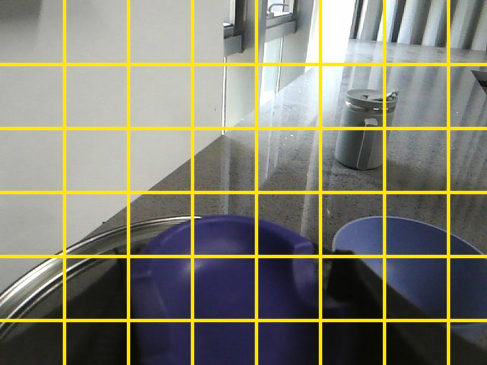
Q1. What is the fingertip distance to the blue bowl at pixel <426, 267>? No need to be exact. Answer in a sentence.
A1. The fingertips are 34 centimetres from the blue bowl at pixel <426, 267>.

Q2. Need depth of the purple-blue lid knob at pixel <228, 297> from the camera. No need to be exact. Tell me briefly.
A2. About 9 centimetres.

